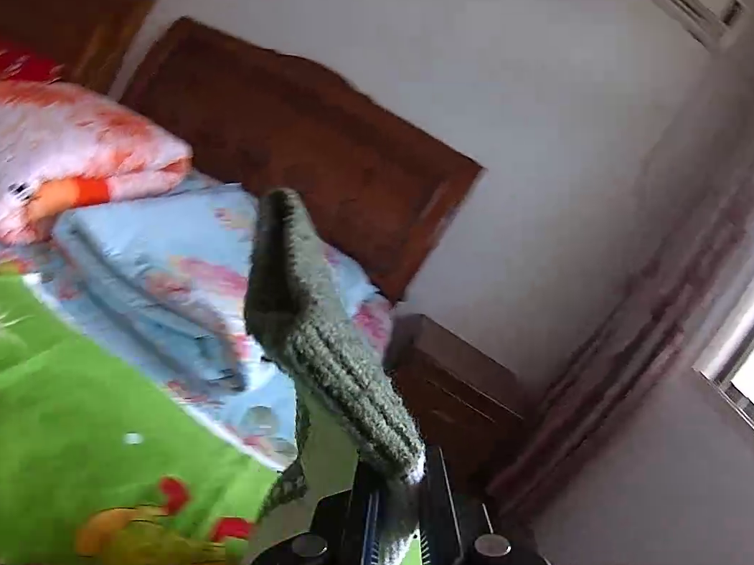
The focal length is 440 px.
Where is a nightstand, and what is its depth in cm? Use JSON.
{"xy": [466, 402], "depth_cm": 147.8}
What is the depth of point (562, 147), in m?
1.483
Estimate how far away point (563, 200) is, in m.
1.544
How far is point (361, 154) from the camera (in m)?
1.486
